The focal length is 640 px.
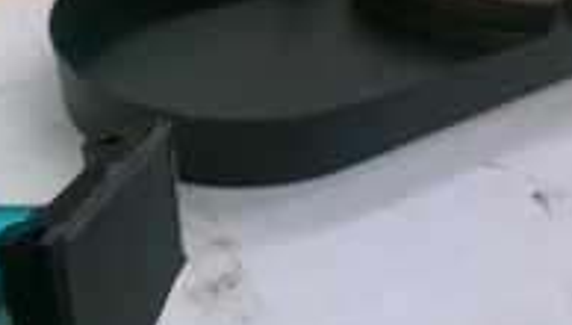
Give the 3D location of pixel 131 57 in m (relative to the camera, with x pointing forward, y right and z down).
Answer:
(0.290, -0.068, -0.047)

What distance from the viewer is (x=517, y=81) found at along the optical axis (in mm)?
270

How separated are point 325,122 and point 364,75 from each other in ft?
0.244

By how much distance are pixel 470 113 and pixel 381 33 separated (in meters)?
0.074

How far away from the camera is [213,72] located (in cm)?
28.5

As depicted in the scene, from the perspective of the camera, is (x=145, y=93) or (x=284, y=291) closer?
(x=284, y=291)

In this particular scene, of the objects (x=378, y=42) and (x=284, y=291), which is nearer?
(x=284, y=291)

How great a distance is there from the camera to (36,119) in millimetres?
259

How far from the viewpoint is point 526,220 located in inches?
8.62

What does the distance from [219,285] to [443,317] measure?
67 millimetres

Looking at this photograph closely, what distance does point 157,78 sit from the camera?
279mm

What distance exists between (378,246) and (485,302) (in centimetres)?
3.8

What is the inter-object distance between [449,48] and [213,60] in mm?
114

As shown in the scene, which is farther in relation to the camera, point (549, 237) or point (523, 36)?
point (523, 36)

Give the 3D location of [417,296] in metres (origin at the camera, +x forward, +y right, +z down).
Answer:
(0.191, 0.040, 0.040)

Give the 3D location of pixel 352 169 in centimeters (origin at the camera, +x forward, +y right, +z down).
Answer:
(23.8, 2.5, 0.3)

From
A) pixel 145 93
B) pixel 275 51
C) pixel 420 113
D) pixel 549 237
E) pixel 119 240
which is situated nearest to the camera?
pixel 119 240

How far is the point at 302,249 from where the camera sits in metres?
0.205

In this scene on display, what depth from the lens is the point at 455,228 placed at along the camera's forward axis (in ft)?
0.703

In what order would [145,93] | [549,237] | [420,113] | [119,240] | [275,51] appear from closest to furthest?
[119,240] → [549,237] → [420,113] → [145,93] → [275,51]

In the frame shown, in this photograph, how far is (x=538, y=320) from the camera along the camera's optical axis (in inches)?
7.25

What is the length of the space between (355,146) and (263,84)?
0.208 feet

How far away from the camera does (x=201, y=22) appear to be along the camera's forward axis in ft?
1.038
